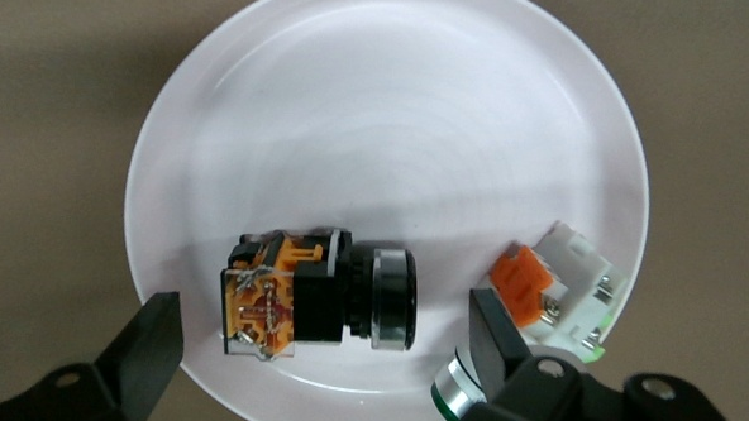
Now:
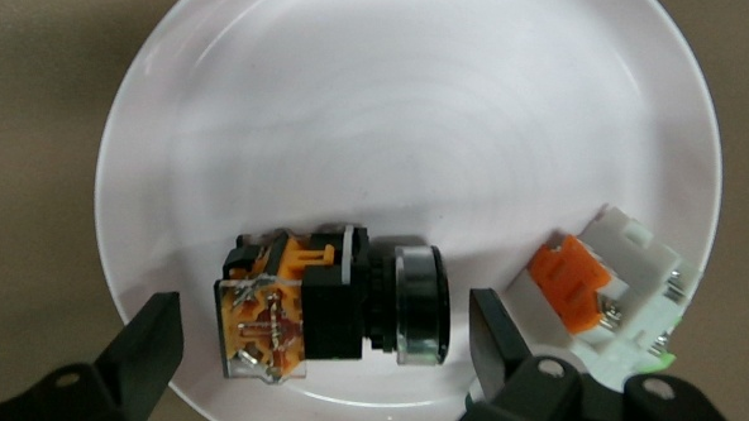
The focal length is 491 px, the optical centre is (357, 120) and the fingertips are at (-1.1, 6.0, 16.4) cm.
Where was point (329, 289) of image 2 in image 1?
[317, 280]
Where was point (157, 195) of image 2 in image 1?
[176, 197]
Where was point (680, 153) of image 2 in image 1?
[617, 181]
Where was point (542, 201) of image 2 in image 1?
[502, 215]
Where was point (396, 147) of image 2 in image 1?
[379, 164]
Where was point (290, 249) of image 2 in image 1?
[285, 247]
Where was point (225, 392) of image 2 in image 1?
[225, 369]
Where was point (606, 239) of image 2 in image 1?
[555, 250]
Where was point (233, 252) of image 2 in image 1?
[237, 247]
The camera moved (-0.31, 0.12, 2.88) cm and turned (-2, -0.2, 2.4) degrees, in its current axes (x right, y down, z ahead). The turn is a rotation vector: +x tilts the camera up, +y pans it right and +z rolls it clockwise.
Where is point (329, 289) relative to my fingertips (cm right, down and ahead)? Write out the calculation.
In image 1: (317, 280)
Lens distortion: small
Corrected for the turn = (317, 280) rotated by (2, 0.2, -2.4) degrees = (325, 263)
Shift in y = 263 - 289 = -26 px
Pixels from centre = 263 - 120 = 143 px
Depth = (focal length * move down - pixels from centre * move ahead) / shift = (491 * 0.12 - 143 * 2.88) / (-26) = (58.92 - 411.84) / (-26) = -352.92 / (-26) = 13.6 cm
Right of the camera = (x - centre x) * depth / focal length = (329 - 357) * 13.6 / 491 = -0.8 cm
Down from the camera = (y - centre y) * depth / focal length = (289 - 120) * 13.6 / 491 = 4.7 cm
From the fingertips = (right, down, depth) - fingertips = (-0.8, 4.7, 13.6) - (-1.1, 6.0, 16.4) = (0.3, -1.3, -2.8) cm
Between the fingers? maybe
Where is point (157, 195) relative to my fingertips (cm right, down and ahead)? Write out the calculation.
In image 1: (176, 197)
Lens distortion: small
Corrected for the turn = (176, 197) rotated by (2, 0.2, -2.4) degrees = (182, 187)
Shift in x = 182 - 157 = 25 px
Pixels from centre = 182 - 357 = -175 px
Depth = (focal length * move right - pixels from centre * move ahead) / shift = (491 * (-0.31) - (-175) * 2.88) / 25 = (-152.21 - (-504)) / 25 = 351.79 / 25 = 14.1 cm
Right of the camera = (x - centre x) * depth / focal length = (157 - 357) * 14.1 / 491 = -5.7 cm
Down from the camera = (y - centre y) * depth / focal length = (195 - 120) * 14.1 / 491 = 2.2 cm
From the fingertips = (right, down, depth) - fingertips = (-5.7, 2.2, 14.1) - (-1.1, 6.0, 16.4) = (-4.6, -3.8, -2.3) cm
Between the fingers? no
